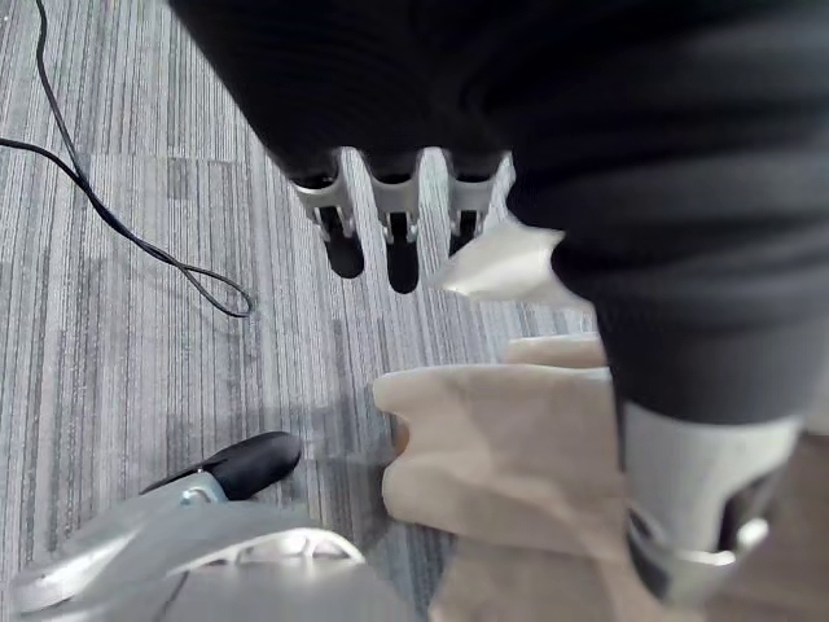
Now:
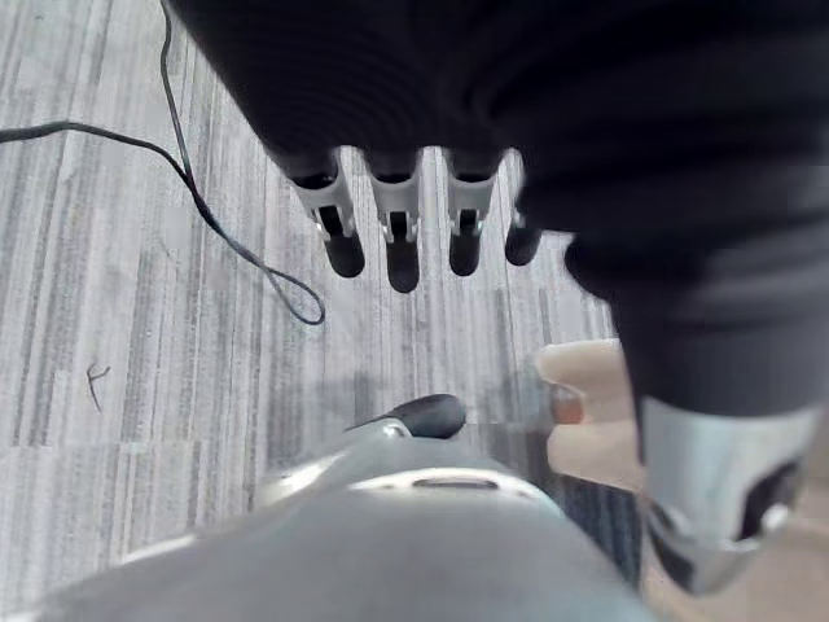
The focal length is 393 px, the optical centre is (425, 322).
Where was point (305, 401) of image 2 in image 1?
[99, 455]
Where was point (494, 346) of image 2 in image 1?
[332, 376]
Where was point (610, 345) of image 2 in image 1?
[428, 371]
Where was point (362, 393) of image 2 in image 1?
[176, 439]
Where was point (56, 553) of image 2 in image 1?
out of view
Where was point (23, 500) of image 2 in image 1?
out of view
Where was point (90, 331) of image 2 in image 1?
out of view
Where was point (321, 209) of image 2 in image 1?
on the gripper
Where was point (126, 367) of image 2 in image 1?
out of view
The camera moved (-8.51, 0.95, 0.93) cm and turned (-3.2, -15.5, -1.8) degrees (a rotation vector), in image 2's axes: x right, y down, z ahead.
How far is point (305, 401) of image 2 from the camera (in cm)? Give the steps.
Same point in image 1: (99, 455)
Lens distortion: small
Without the rotation = (99, 455) rotated by (3.2, 15.5, 1.8) degrees = (249, 405)
Parallax in x = 249 - 305 = -56 px
Pixels from centre = 249 - 425 = -176 px
Depth = (focal length × move right - pixels from centre × move ahead) / parallax = (393 × (-8.51) - (-176) × 0.93) / (-56) = (-3344.43 - (-163.68)) / (-56) = -3180.75 / (-56) = 56.8 cm
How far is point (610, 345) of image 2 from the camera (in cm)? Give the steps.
Same point in image 1: (428, 371)
Lens distortion: small
Without the rotation = (428, 371) rotated by (3.2, 15.5, 1.8) degrees = (536, 352)
Parallax in x = 536 - 610 = -74 px
Pixels from centre = 536 - 425 = 111 px
Depth = (focal length × move right - pixels from centre × move ahead) / parallax = (393 × (-8.51) - 111 × 0.93) / (-74) = (-3344.43 - 103.23) / (-74) = -3447.66 / (-74) = 46.6 cm
